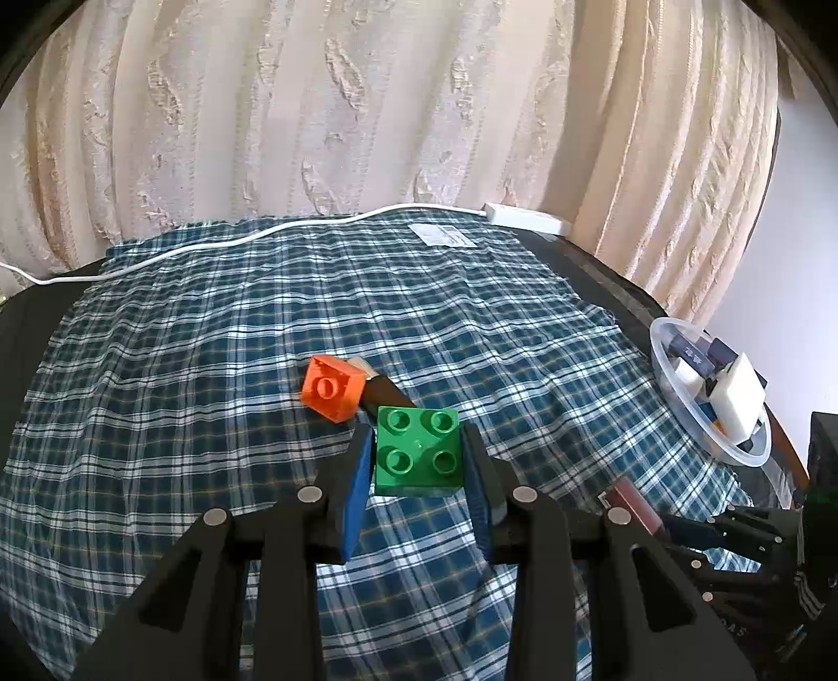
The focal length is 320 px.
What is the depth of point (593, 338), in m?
0.294
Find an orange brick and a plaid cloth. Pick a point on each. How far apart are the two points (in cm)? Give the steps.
Orange brick: pixel (333, 386), depth ≈ 18.4 cm
Plaid cloth: pixel (164, 410), depth ≈ 16.9 cm
Difference across the image ≈ 12.5 cm
Depth difference = 18.4 − 16.9 = 1.5 cm
Straight-line distance = √(difference across the image² + depth difference²) = √(12.5² + 1.5²) = 12.6 cm
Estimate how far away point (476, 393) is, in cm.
22.7
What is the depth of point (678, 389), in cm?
21.7
